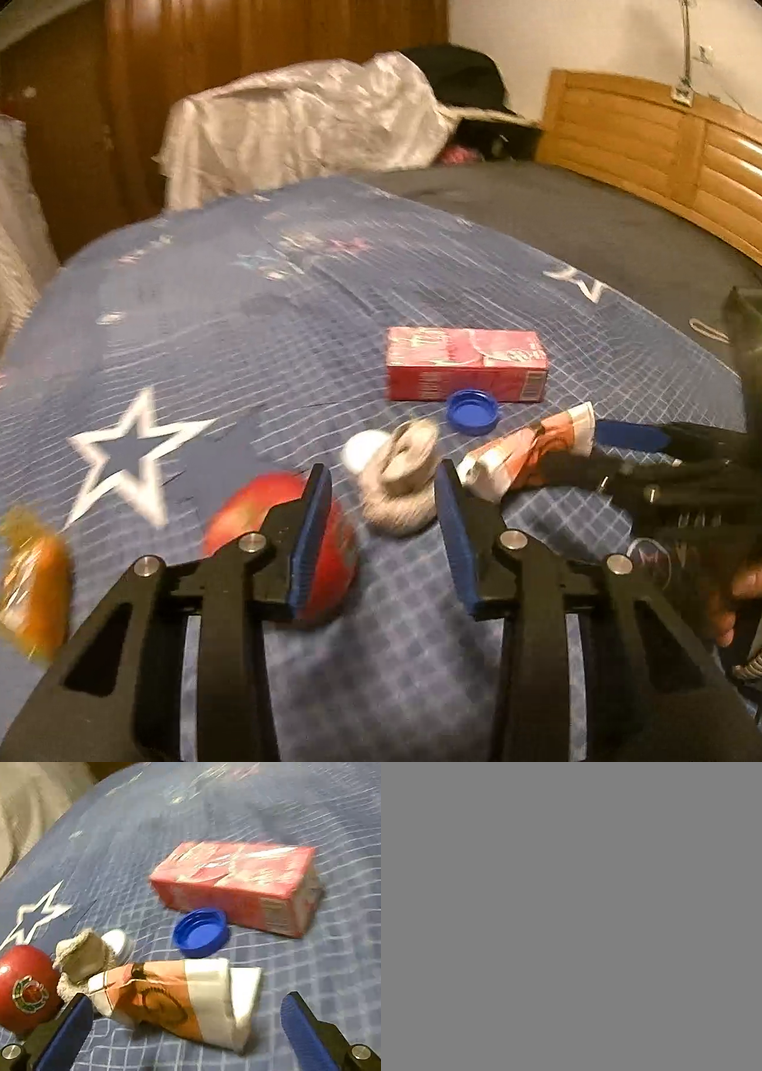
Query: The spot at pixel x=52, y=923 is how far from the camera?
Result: 11.1 inches
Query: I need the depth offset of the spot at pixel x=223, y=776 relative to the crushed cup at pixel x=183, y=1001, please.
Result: 11.7 inches
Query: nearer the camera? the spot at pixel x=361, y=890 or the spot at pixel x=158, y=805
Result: The spot at pixel x=361, y=890
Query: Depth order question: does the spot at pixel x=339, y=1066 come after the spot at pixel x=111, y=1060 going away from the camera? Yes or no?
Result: No
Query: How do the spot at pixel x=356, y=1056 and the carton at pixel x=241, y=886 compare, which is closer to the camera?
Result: The spot at pixel x=356, y=1056
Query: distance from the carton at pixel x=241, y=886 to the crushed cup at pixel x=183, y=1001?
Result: 2.9 inches
